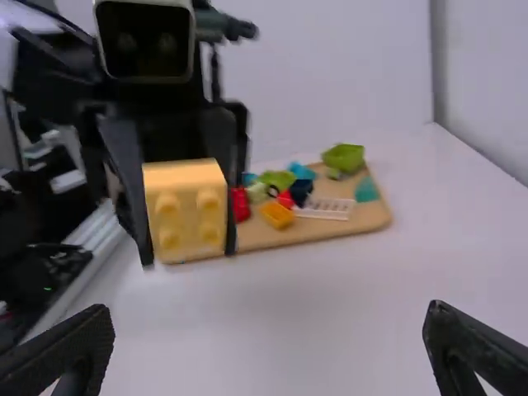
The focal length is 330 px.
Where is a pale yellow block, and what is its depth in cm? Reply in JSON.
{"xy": [186, 191], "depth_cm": 12.9}
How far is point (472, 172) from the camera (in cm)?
53.8
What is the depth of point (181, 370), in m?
0.34
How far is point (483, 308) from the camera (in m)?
0.31
